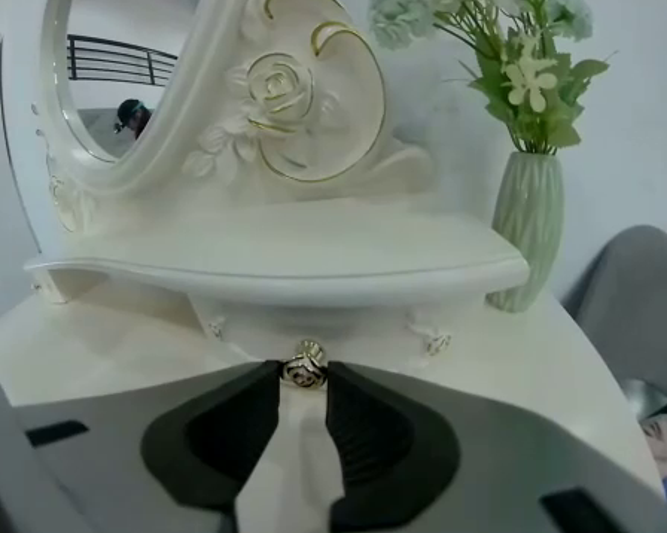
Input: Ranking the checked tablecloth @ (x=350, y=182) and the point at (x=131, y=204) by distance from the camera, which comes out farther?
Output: Not in view.
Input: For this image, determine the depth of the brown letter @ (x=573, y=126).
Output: Not in view.
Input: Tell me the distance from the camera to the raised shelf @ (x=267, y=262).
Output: 9.5 centimeters.
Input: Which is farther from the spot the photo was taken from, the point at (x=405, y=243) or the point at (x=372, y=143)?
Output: The point at (x=372, y=143).
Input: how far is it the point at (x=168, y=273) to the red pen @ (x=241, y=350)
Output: Red pen not found.
